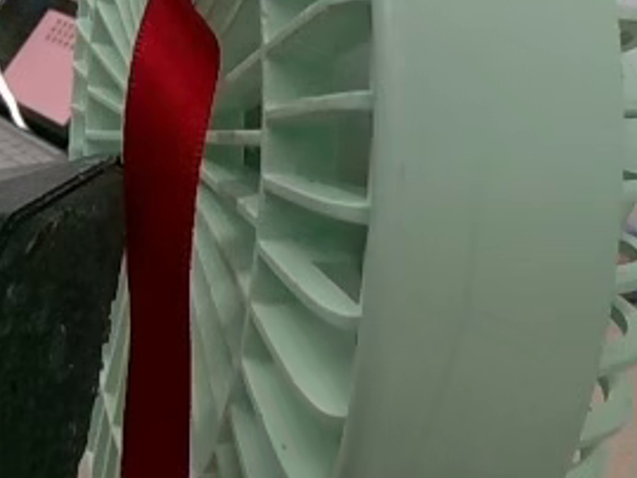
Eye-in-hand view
Point (207,415) has a depth from the camera of 109 mm.
distance from the red ribbon near (162,332) to point (1,455) is roughly 36 mm
The distance separating point (207,415) and point (129,204) is roughly 25 mm.
By my estimate, point (444,162) is 71 mm from the camera.
Of point (1,455) and the red ribbon near (162,332), the one nearer the lens is point (1,455).
The image puts point (129,204) at a depth of 109 mm.
Point (176,195) and point (444,162) are 43 mm apart.
